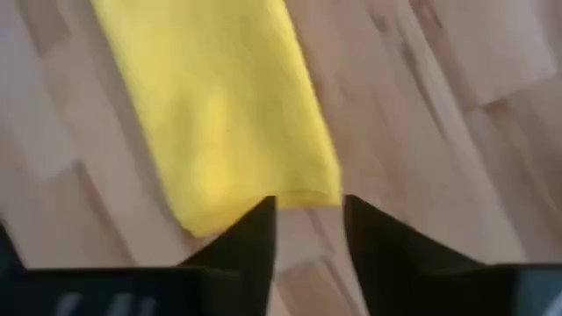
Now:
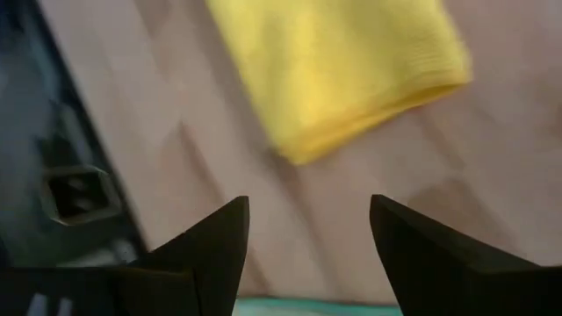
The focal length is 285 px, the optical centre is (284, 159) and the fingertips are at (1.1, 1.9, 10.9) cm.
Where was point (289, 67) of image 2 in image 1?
[196, 155]
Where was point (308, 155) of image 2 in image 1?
[208, 231]
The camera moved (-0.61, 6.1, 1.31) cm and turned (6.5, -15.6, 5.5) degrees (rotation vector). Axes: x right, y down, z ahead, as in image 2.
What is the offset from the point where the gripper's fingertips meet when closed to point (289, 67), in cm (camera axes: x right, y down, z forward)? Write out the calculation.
Match in image 1: (196, 155)
Lens distortion: small
Without the rotation = (196, 155) rotated by (-6.5, 15.6, -5.5) degrees = (277, 192)
Parallax in y = 192 − 67 = 125 px
Pixels from centre = 192 − 159 = 33 px
Depth = (focal length × move down − pixels from centre × move ahead) ÷ parallax = (285 × 6.1 − 33 × 1.31) ÷ 125 = (1738.5 − 43.23) ÷ 125 = 1695.27 ÷ 125 = 13.6 cm
Right of the camera = (x − centre x) × depth ÷ focal length = (289 − 284) × 13.6 ÷ 285 = 0.2 cm
Down from the camera = (y − centre y) × depth ÷ focal length = (67 − 159) × 13.6 ÷ 285 = -4.4 cm
Offset = (right, down, depth) − fingertips = (0.2, -4.4, 13.6) − (1.1, 1.9, 10.9) = (-0.9, -6.3, 2.7) cm
Between the fingers? no
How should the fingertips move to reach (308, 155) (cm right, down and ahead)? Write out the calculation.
Match in image 1: (208, 231)
Lens distortion: small
Without the rotation = (208, 231) rotated by (-6.5, 15.6, -5.5) degrees = (295, 267)
Parallax in y = 267 − 155 = 112 px
Pixels from centre = 267 − 159 = 108 px
Depth = (focal length × move down − pixels from centre × move ahead) ÷ parallax = (285 × 6.1 − 108 × 1.31) ÷ 112 = (1738.5 − 141.48) ÷ 112 = 1597.02 ÷ 112 = 14.3 cm
Right of the camera = (x − centre x) × depth ÷ focal length = (308 − 284) × 14.3 ÷ 285 = 1.2 cm
Down from the camera = (y − centre y) × depth ÷ focal length = (155 − 159) × 14.3 ÷ 285 = -0.2 cm
Offset = (right, down, depth) − fingertips = (1.2, -0.2, 14.3) − (1.1, 1.9, 10.9) = (0.1, -2.1, 3.4) cm
Between the fingers? no
